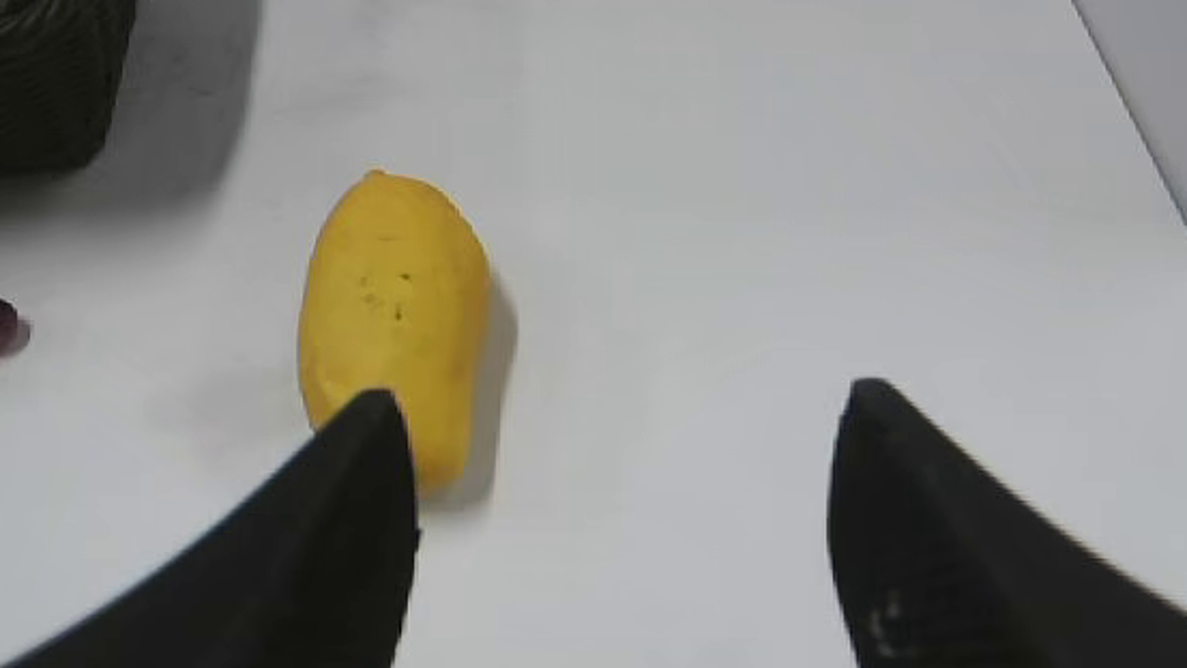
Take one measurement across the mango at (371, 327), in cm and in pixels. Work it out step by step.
Real span ≈ 5.7 cm
Edge pixels: (300, 318), (481, 343)
Apparent span = √((481 - 300)² + (343 - 318)²) = 183 px
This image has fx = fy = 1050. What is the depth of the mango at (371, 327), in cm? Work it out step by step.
Distance from the camera = focal length · real span / apparent span = 1050 · 5.7 / 183 = 32.7 cm
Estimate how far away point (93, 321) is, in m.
0.383
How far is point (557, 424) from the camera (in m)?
0.363
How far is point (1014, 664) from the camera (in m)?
0.072
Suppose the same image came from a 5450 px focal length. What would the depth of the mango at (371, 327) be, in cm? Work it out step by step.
Distance from the camera = focal length · real span / apparent span = 5450 · 5.7 / 183 = 169.8 cm
